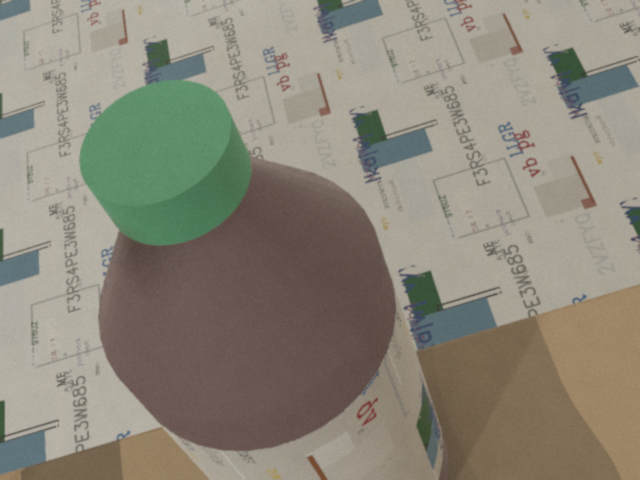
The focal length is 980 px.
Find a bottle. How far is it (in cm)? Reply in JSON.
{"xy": [251, 302], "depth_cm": 19.5}
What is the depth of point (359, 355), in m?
0.210
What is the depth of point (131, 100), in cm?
18.9
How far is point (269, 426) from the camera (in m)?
0.209
